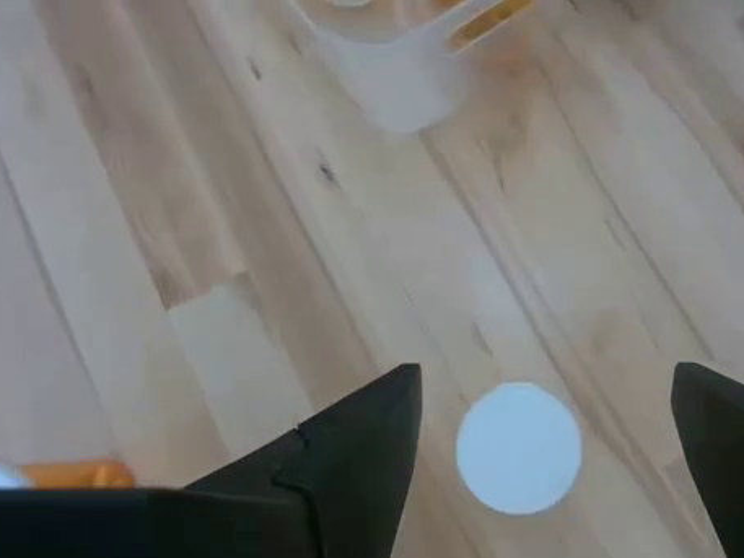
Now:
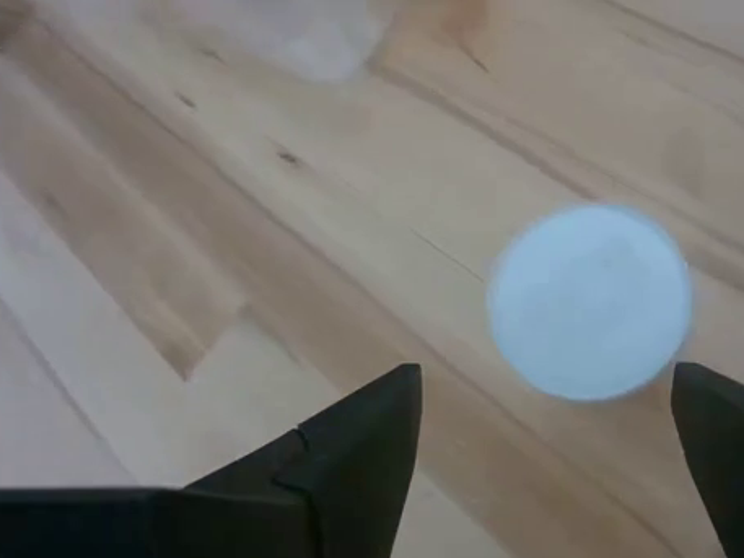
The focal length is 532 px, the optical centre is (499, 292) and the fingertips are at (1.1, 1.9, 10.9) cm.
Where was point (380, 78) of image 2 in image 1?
[425, 150]
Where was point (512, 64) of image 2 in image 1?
[523, 196]
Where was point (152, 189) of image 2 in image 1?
[192, 128]
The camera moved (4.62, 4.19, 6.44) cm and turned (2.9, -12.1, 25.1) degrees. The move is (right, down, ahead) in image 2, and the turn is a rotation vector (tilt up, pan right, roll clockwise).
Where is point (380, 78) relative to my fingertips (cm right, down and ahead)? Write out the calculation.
Match in image 1: (425, 150)
Lens distortion: small
Without the rotation = (425, 150) rotated by (-2.9, 12.1, -25.1) degrees = (489, 199)
Parallax in y = 199 - 78 = 121 px
Pixels from centre = 199 - 292 = -93 px
Depth = (focal length · move down - pixels from centre · move ahead) / parallax = (532 · 4.19 - (-93) · 6.44) / 121 = (2229.08 - (-598.92)) / 121 = 2828 / 121 = 23.4 cm
Right of the camera = (x - centre x) · depth / focal length = (380 - 499) · 23.4 / 532 = -5.2 cm
Down from the camera = (y - centre y) · depth / focal length = (78 - 292) · 23.4 / 532 = -9.4 cm
From the fingertips = (right, down, depth) - fingertips = (-5.2, -9.4, 23.4) - (1.1, 1.9, 10.9) = (-6.3, -11.3, 12.5) cm
Between the fingers? no
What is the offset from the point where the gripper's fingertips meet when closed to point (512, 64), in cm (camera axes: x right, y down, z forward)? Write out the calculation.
Match in image 1: (523, 196)
Lens distortion: small
Without the rotation = (523, 196) rotated by (-2.9, 12.1, -25.1) degrees = (595, 195)
Parallax in y = 195 - 64 = 131 px
Pixels from centre = 195 - 292 = -97 px
Depth = (focal length · move down - pixels from centre · move ahead) / parallax = (532 · 4.19 - (-97) · 6.44) / 131 = (2229.08 - (-624.68)) / 131 = 2853.76 / 131 = 21.8 cm
Right of the camera = (x - centre x) · depth / focal length = (512 - 499) · 21.8 / 532 = 0.5 cm
Down from the camera = (y - centre y) · depth / focal length = (64 - 292) · 21.8 / 532 = -9.3 cm
From the fingertips = (right, down, depth) - fingertips = (0.5, -9.3, 21.8) - (1.1, 1.9, 10.9) = (-0.6, -11.2, 10.9) cm
Between the fingers? no
